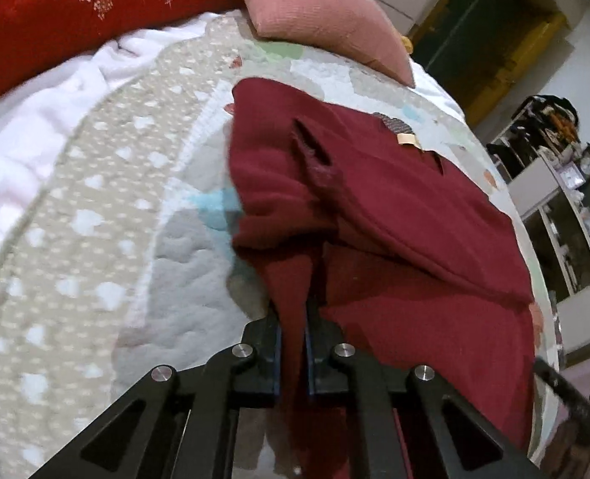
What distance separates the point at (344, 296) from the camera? I'd estimate 13.3 cm.
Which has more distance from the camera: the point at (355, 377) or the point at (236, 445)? The point at (236, 445) is deeper.
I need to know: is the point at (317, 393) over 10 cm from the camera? Nope
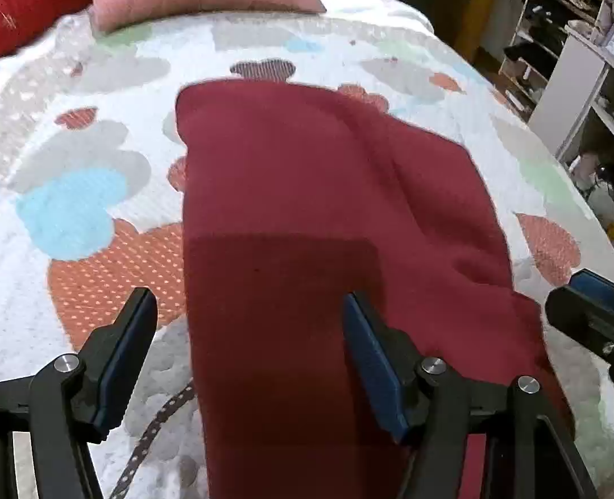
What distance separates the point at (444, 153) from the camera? I'd estimate 20.7 cm.
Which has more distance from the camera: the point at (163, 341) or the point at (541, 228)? The point at (541, 228) is deeper.
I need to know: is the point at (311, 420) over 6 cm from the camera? Yep
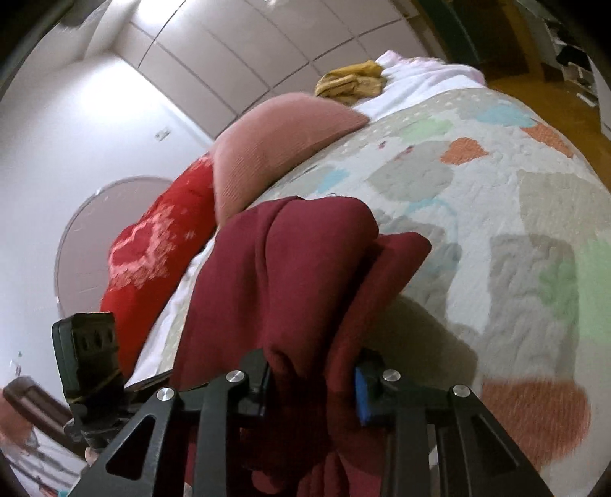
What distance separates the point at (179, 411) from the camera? I'd estimate 6.3 cm.
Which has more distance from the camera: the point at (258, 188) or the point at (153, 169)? The point at (153, 169) is deeper.
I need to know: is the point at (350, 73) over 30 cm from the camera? Yep
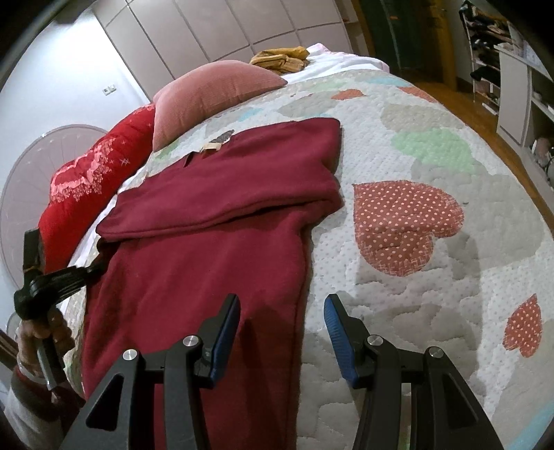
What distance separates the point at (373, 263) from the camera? I'd estimate 13.1 cm.
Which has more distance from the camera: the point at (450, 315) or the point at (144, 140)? The point at (144, 140) is deeper.
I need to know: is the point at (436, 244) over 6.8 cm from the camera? Yep
